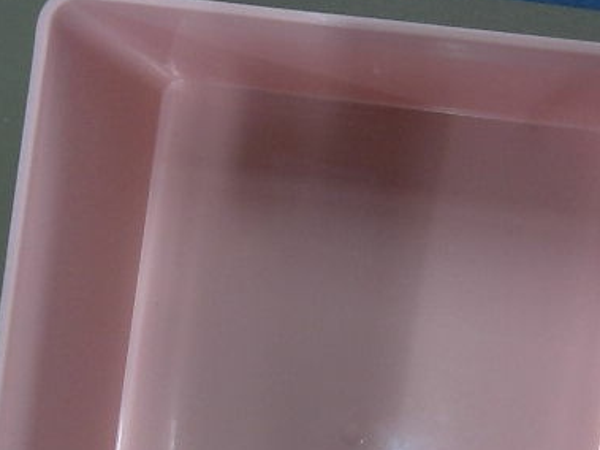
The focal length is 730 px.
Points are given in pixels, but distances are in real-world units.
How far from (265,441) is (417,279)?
0.341 feet

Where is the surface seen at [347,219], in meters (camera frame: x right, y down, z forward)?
(0.022, -0.003, 0.338)

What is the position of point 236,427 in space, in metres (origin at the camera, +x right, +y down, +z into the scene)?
(-0.030, 0.095, 0.345)

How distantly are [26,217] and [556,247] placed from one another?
22.1cm

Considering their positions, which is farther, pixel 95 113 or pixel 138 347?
pixel 138 347

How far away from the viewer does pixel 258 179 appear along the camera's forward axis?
343mm

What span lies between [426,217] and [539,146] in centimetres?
5.9

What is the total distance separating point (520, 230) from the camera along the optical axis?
0.327 metres

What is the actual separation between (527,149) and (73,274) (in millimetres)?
202

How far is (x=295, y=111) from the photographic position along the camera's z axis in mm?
341

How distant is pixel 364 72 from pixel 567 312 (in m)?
0.141

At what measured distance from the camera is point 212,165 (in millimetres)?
346

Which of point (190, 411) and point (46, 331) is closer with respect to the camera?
point (46, 331)

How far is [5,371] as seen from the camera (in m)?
0.256

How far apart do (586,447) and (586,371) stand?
3.4cm

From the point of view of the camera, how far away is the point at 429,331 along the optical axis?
1.092 feet

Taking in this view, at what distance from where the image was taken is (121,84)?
0.307m

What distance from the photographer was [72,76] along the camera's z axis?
0.270m

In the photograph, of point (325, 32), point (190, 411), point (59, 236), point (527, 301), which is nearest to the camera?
point (325, 32)

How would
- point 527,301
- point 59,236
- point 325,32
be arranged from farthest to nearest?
point 527,301
point 59,236
point 325,32

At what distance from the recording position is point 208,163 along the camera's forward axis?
0.346 meters

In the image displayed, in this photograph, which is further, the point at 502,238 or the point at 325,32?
the point at 502,238

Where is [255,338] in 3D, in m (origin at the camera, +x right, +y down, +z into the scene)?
(-0.021, 0.053, 0.344)
